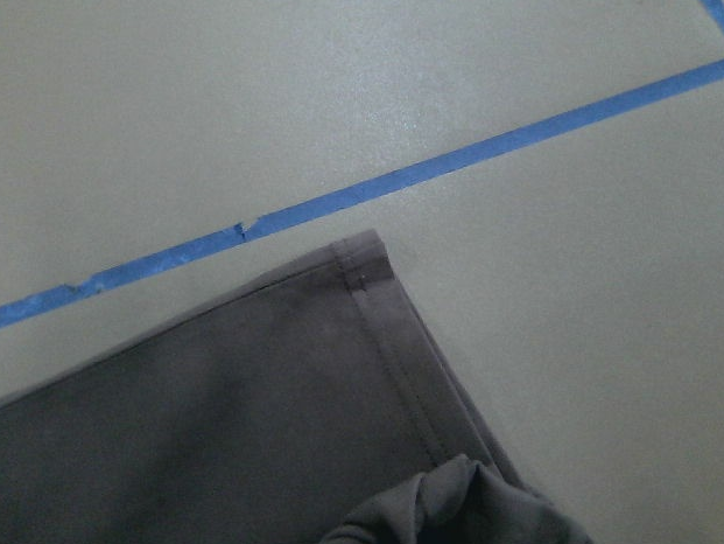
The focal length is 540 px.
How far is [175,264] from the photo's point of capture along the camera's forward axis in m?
0.242

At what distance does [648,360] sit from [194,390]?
18.6cm

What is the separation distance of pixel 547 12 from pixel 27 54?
278 millimetres

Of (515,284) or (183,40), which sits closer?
(515,284)

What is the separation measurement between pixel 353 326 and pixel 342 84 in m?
0.127

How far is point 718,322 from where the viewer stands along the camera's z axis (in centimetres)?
22.3

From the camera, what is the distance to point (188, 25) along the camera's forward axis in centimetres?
29.0

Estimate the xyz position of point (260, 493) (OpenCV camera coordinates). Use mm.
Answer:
(-39, 84, 205)

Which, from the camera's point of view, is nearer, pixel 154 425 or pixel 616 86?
pixel 154 425

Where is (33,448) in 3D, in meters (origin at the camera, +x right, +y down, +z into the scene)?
(-0.131, 0.071, 0.215)

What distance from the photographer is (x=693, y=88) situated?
0.262 m

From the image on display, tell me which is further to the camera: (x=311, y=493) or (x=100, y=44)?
(x=100, y=44)

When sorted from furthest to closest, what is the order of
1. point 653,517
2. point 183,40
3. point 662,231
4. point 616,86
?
point 183,40, point 616,86, point 662,231, point 653,517

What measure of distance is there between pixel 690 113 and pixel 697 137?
0.52 inches

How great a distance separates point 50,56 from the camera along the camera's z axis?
0.287 m

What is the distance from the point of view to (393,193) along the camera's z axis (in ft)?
0.820

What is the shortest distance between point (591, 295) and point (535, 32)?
0.143 metres

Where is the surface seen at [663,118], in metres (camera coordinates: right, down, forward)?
(0.145, -0.073, 0.257)

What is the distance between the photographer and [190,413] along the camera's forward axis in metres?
0.217

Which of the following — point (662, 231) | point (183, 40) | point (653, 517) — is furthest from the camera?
point (183, 40)

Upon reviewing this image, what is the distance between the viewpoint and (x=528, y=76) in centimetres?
26.9

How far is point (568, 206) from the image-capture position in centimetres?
24.4

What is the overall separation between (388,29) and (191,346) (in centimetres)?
18.9
